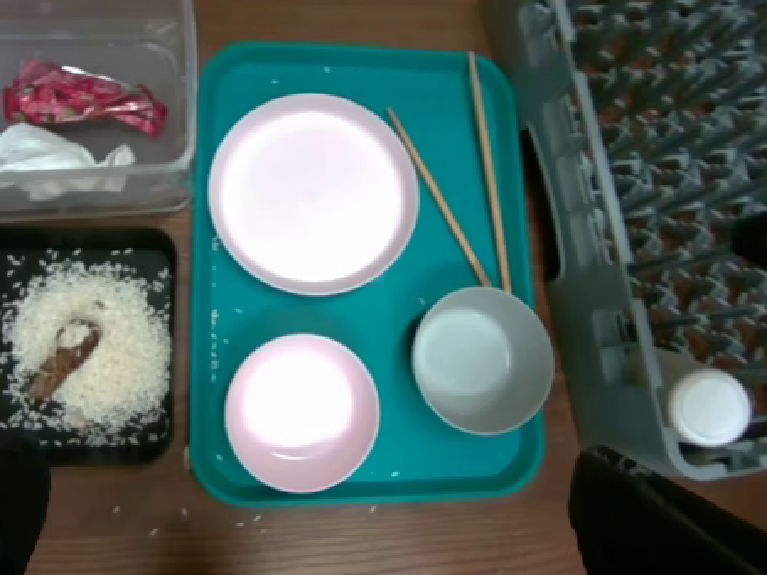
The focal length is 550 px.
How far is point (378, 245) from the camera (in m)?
0.495
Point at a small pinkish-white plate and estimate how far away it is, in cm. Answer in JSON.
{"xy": [312, 172], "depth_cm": 50.2}
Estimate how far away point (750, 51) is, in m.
0.522
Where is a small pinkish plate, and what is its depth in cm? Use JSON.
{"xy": [300, 408], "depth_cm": 46.5}
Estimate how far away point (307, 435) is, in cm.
46.2
